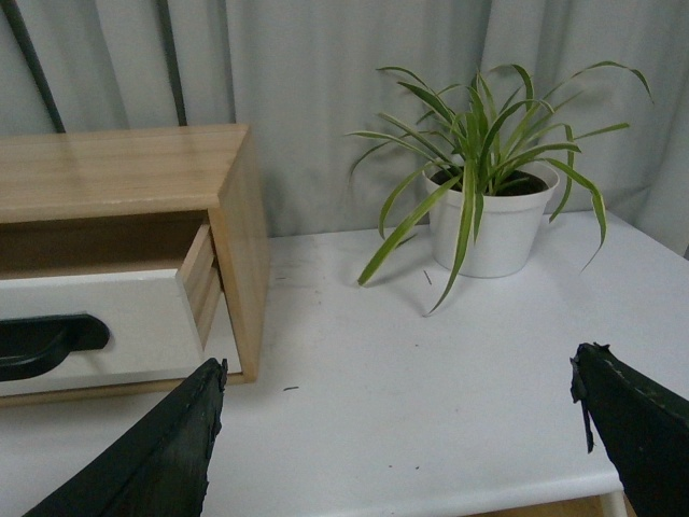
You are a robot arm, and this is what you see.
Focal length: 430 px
Quick one: depth of the round white pot at (x=495, y=232) in millimetres?
Its depth is about 554 millimetres.
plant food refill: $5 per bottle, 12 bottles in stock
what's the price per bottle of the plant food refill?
$5 per bottle
How far would I have to move to get from the round white pot at (x=495, y=232) to the spot at (x=627, y=78) in a straight line in millimetres?
About 324 millimetres, straight-line.
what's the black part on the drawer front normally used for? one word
Pulling
The spot at (x=238, y=247) and the spot at (x=493, y=279): distance in millimetres?
Just about 369 millimetres.
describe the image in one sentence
A robot gripper's two dark fingers reach over a white table holding a wooden cabinet with an open white-fronted drawer and a potted green plant, with pale curtains behind.
Now find how far the spot at (x=276, y=293) is from the spot at (x=76, y=110). (Unit: millimetres)
Approximately 366 millimetres.
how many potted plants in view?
Just one
